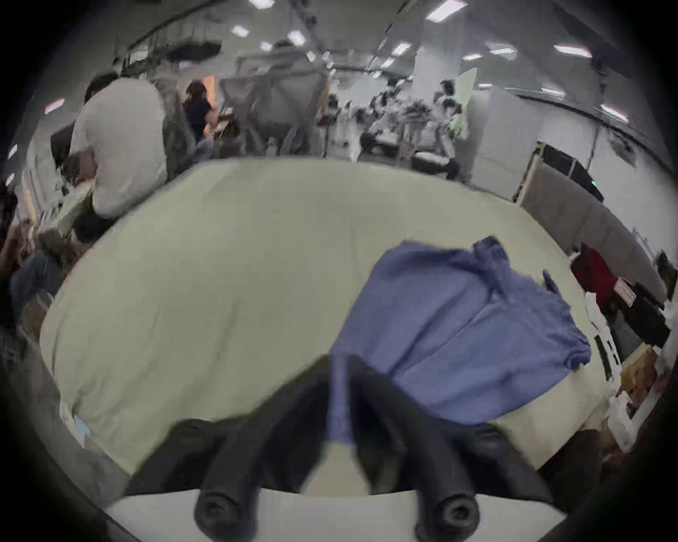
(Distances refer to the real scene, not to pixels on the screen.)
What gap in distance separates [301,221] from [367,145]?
330.8 centimetres

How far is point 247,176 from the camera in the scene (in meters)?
0.653

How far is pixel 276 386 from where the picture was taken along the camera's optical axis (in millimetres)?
197

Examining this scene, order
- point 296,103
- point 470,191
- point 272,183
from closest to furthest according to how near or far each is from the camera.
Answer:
1. point 272,183
2. point 296,103
3. point 470,191

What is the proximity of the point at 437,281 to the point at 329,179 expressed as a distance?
0.518m

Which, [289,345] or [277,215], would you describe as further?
[277,215]

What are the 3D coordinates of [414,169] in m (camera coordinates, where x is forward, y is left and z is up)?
(2.587, -1.098, 1.509)

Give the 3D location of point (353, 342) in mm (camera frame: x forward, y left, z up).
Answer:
(238, -17, -87)

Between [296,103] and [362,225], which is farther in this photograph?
[296,103]

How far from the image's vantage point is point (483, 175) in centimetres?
232.3

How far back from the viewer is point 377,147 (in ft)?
9.759

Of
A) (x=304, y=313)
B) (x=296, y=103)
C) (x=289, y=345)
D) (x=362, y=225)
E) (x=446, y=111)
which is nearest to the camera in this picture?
(x=289, y=345)

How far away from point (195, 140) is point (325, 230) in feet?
4.457

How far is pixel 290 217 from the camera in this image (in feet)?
1.471

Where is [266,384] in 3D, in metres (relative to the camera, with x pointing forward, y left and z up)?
(0.197, 0.084, -0.129)

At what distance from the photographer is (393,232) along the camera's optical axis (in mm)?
443

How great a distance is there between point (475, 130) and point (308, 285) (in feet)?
11.603

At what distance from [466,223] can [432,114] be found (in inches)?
95.82

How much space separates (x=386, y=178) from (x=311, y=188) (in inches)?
12.99

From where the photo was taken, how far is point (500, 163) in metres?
2.093

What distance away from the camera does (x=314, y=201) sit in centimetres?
51.8

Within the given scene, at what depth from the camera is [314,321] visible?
0.871ft
